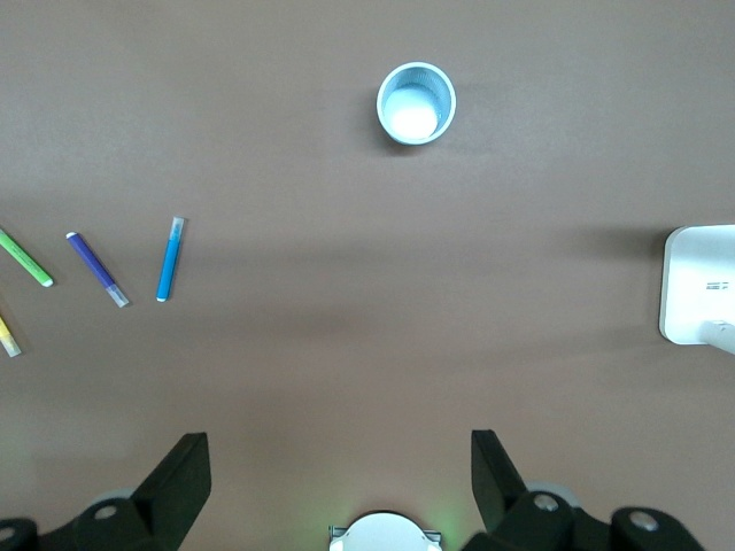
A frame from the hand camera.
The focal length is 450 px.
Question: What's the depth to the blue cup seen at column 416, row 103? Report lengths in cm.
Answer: Roughly 59.2 cm from the viewpoint.

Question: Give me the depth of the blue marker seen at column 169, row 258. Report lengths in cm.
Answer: It's roughly 65.6 cm from the lens.

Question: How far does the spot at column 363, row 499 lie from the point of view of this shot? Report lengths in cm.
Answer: 73.3 cm from the camera.

